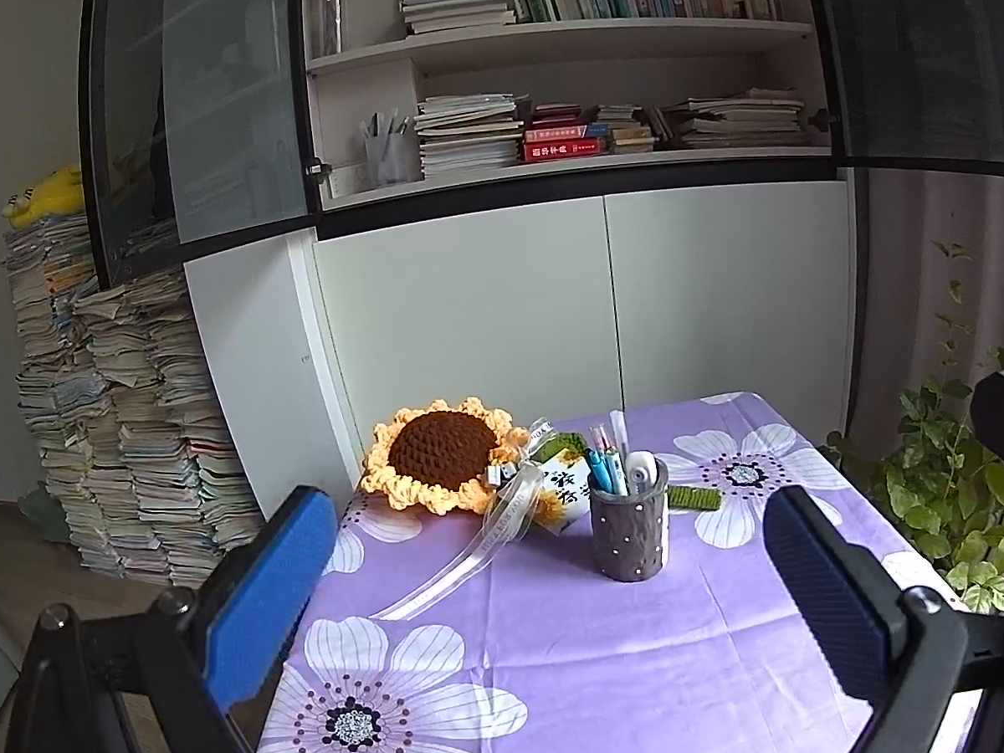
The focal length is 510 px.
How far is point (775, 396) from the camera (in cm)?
101.6
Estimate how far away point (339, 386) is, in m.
0.900
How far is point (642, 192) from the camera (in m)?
0.868
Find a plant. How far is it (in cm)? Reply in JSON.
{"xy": [955, 500], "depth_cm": 58.5}
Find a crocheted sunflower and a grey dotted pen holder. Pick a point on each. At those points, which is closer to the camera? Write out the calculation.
Crocheted sunflower: pixel (429, 459), depth ≈ 55.8 cm
Grey dotted pen holder: pixel (629, 527), depth ≈ 40.7 cm
Depths: 40.7 < 55.8
Closer to the camera: grey dotted pen holder
